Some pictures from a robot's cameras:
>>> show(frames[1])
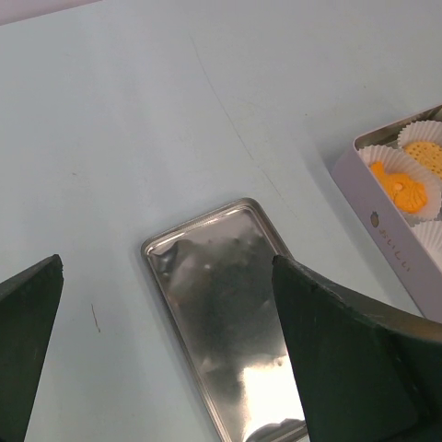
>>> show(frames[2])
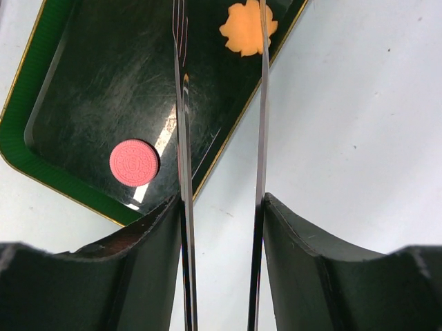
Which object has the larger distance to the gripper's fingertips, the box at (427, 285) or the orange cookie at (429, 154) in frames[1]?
the orange cookie
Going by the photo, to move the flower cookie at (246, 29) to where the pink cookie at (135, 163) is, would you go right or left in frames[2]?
left
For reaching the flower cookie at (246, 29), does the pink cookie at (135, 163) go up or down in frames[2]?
up
